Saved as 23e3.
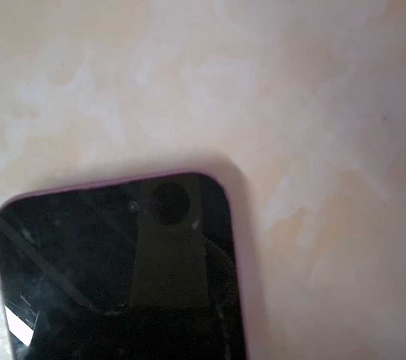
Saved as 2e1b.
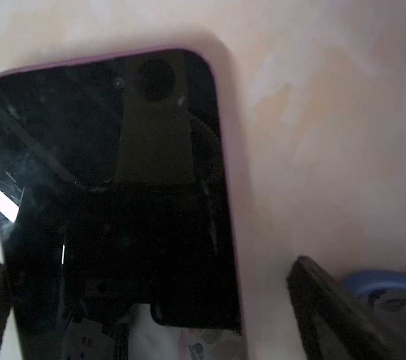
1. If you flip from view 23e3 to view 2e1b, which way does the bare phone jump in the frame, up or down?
up
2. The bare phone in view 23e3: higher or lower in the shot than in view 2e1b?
lower
